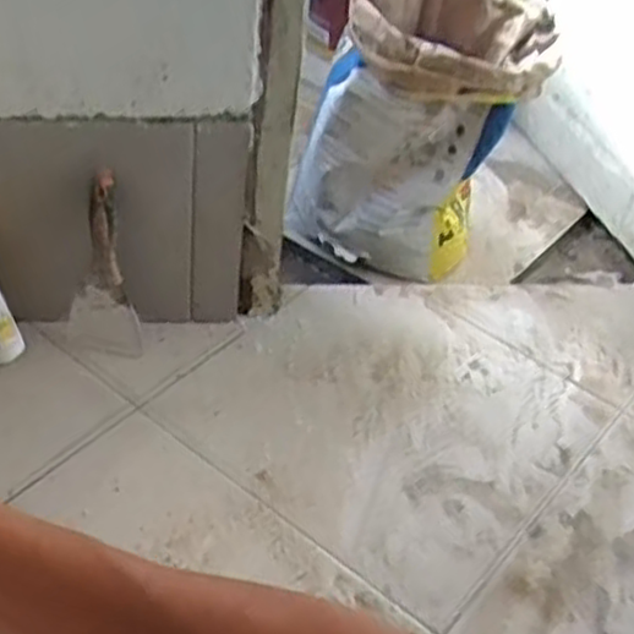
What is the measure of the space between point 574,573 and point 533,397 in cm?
25.3

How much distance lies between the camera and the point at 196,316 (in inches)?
44.75

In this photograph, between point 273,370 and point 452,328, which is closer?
point 273,370

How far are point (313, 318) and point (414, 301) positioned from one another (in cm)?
15.4

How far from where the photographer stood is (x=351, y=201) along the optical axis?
4.244 feet

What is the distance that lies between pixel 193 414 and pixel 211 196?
24.7 centimetres

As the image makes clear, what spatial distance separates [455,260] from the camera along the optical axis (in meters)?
1.344

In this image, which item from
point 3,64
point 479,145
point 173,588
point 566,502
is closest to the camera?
point 173,588

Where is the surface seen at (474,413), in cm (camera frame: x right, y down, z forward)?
(18.8, 11.5, 108.5)

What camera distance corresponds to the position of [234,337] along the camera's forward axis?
1131 millimetres

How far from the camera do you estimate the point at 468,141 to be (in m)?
1.197

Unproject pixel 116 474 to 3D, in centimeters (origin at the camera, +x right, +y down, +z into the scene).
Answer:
(-21.2, 16.7, 93.8)

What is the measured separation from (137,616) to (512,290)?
1.029 metres

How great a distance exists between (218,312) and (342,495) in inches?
12.50

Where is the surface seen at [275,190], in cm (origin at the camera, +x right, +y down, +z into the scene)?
(-4.8, -14.7, 105.7)

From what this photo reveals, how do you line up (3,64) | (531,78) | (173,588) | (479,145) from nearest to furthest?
(173,588) < (3,64) < (531,78) < (479,145)

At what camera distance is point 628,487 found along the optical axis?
1043 millimetres

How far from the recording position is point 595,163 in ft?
5.075

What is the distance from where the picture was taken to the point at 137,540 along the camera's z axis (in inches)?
34.18

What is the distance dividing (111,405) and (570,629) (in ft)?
1.768

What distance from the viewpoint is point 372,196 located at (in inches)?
50.48

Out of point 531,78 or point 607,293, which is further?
point 607,293
